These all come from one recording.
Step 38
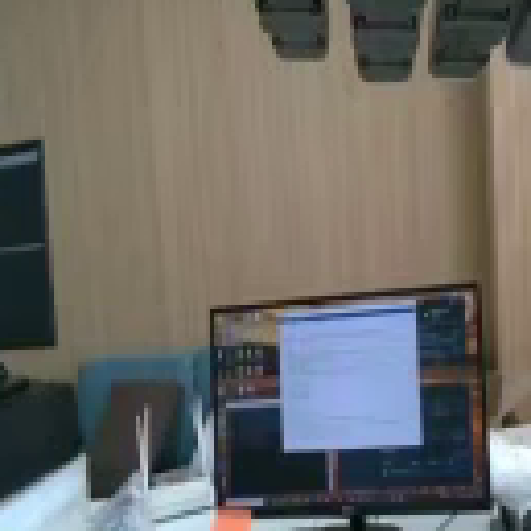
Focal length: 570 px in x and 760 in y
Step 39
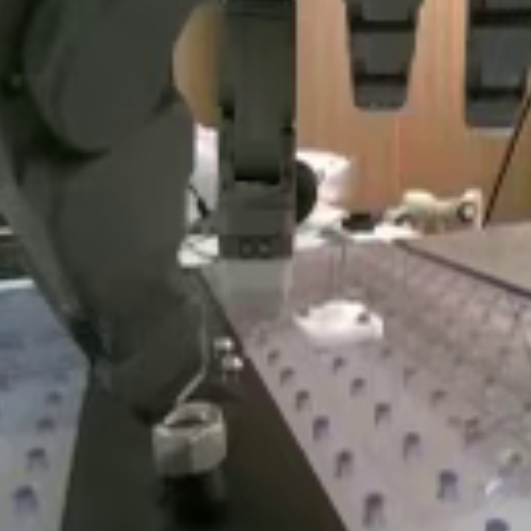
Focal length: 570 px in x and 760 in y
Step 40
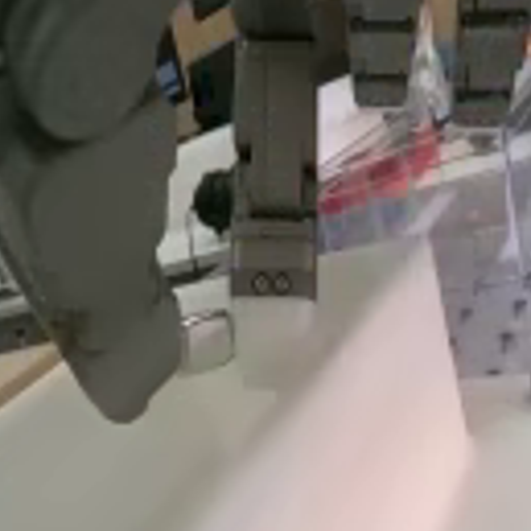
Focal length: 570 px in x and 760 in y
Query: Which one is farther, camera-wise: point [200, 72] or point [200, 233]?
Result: point [200, 72]
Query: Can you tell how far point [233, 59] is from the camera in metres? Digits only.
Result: 1.33
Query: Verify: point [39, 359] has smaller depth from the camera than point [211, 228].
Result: Yes.
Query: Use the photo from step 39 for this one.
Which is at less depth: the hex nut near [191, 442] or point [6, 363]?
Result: hex nut near [191, 442]
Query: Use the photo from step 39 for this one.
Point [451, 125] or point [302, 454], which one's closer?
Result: point [302, 454]
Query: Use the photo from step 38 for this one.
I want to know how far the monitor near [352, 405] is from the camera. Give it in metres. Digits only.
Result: 1.06
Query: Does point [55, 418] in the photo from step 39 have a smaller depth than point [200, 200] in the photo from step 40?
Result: Yes.
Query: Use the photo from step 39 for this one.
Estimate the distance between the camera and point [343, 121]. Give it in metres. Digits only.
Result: 2.68
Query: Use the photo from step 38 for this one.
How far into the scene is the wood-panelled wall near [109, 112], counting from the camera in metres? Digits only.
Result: 2.75
